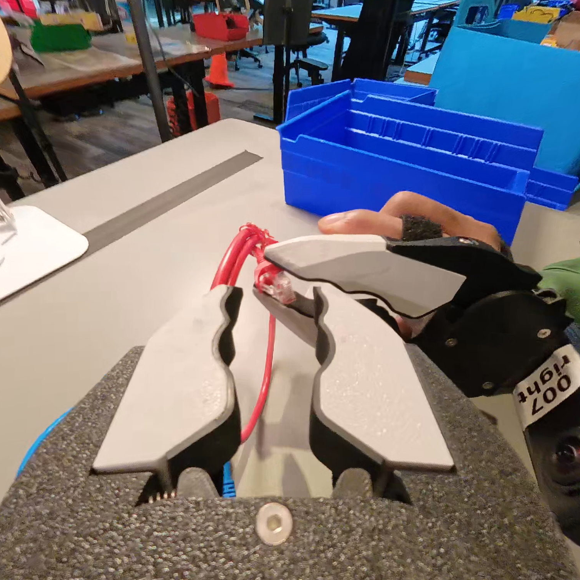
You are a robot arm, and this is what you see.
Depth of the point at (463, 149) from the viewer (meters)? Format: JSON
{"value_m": 0.489}
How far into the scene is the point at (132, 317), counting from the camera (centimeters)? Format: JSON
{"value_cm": 30.3}
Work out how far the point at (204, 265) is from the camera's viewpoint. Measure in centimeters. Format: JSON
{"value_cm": 36.5}
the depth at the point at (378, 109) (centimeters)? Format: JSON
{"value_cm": 52.5}
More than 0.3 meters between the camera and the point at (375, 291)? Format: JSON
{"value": false}
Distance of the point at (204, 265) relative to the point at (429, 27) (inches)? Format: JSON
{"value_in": 224.1}
